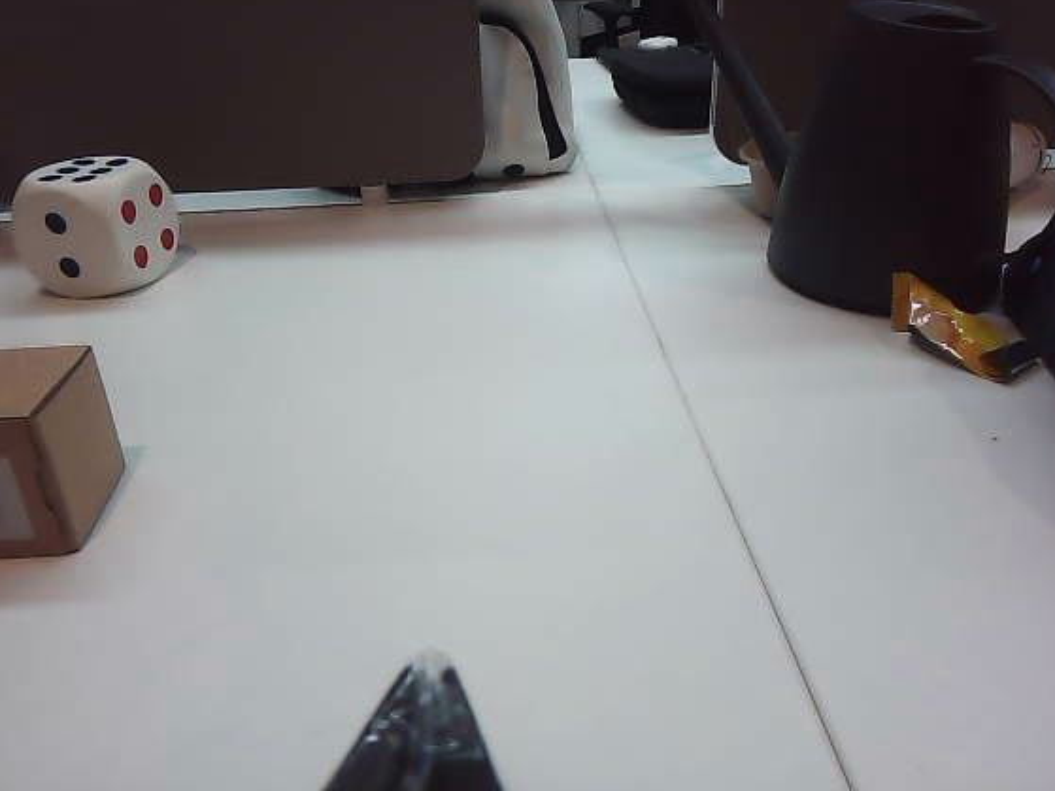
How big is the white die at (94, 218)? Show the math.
True span ≈ 10.3 cm
Edges: (90, 156), (101, 296)
Apparent span = sqrt((101 - 90)^2 + (296 - 156)^2) = 140 px
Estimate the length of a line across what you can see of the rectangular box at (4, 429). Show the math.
True span ≈ 9.0 cm
Edges: (0, 349), (11, 555)
Apparent span = sqrt((11 - 0)^2 + (555 - 349)^2) = 206 px
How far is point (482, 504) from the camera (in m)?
0.378
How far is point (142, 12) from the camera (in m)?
0.675
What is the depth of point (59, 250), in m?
0.589
